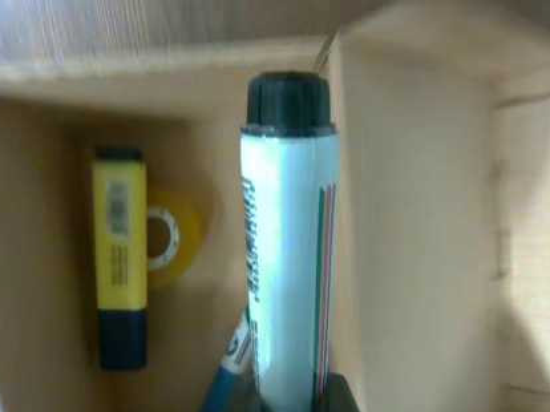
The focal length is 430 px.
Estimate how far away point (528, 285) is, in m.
0.247
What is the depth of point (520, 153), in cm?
23.7
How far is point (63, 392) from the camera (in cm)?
20.0
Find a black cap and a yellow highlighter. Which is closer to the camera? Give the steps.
Black cap: at (287, 93), depth ≈ 6.7 cm
Yellow highlighter: at (118, 161), depth ≈ 21.0 cm
Comparison: 6.7 < 21.0
Answer: black cap
